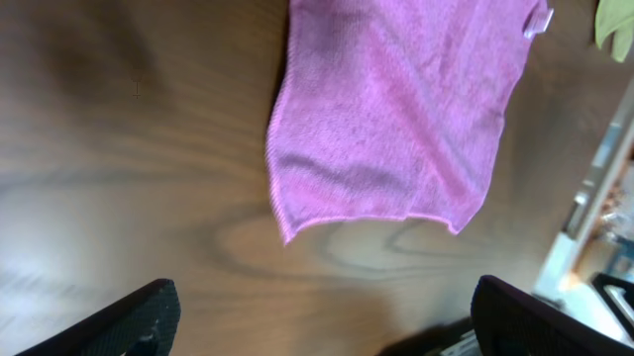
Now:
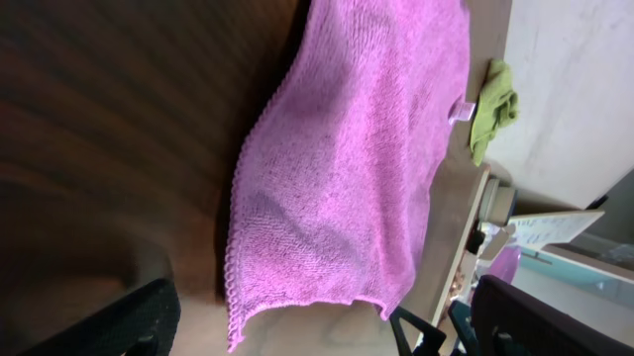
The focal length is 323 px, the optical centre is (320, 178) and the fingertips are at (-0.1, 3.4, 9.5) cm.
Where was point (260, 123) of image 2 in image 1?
[274, 116]
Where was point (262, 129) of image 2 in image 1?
[277, 118]
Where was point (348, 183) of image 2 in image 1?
[375, 130]
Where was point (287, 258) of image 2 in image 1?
[319, 190]
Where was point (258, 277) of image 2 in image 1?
[306, 202]
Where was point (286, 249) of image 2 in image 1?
[316, 184]
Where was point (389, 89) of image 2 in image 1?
[384, 57]
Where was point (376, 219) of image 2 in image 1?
[424, 151]
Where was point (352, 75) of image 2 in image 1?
[341, 62]
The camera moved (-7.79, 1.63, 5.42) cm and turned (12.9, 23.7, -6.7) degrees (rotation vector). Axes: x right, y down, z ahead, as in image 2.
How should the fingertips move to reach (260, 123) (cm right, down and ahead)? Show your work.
Same point in image 1: (274, 116)
Lens distortion: small
Without the rotation = (274, 116) rotated by (-12.9, -23.7, 6.7) degrees = (127, 172)
Disparity in x = 127 - 260 = -133 px
Pixels from centre = 127 - 320 = -193 px
Depth = (focal length × move right - pixels from centre × move ahead) / disparity = (323 × (-7.79) - (-193) × 5.42) / (-133) = (-2516.17 - (-1046.06)) / (-133) = -1470.11 / (-133) = 11.1 cm
Right of the camera = (x - centre x) × depth / focal length = (260 - 320) × 11.1 / 323 = -2.1 cm
Down from the camera = (y - centre y) × depth / focal length = (123 - 178) × 11.1 / 323 = -1.9 cm
From the fingertips = (right, down, depth) - fingertips = (-2.1, -1.9, 11.1) - (-0.1, 3.4, 9.5) = (-2.0, -5.3, 1.6) cm
Between the fingers? no
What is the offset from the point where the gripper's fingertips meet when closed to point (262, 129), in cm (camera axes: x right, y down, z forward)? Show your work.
Same point in image 1: (277, 118)
Lens distortion: small
Without the rotation = (277, 118) rotated by (-12.9, -23.7, 6.7) degrees = (130, 175)
Disparity in x = 130 - 262 = -132 px
Pixels from centre = 130 - 320 = -190 px
Depth = (focal length × move right - pixels from centre × move ahead) / disparity = (323 × (-7.79) - (-190) × 5.42) / (-132) = (-2516.17 - (-1029.8)) / (-132) = -1486.37 / (-132) = 11.3 cm
Right of the camera = (x - centre x) × depth / focal length = (262 - 320) × 11.3 / 323 = -2.0 cm
Down from the camera = (y - centre y) × depth / focal length = (129 - 178) × 11.3 / 323 = -1.7 cm
From the fingertips = (right, down, depth) - fingertips = (-2.0, -1.7, 11.3) - (-0.1, 3.4, 9.5) = (-1.9, -5.1, 1.8) cm
Between the fingers? no
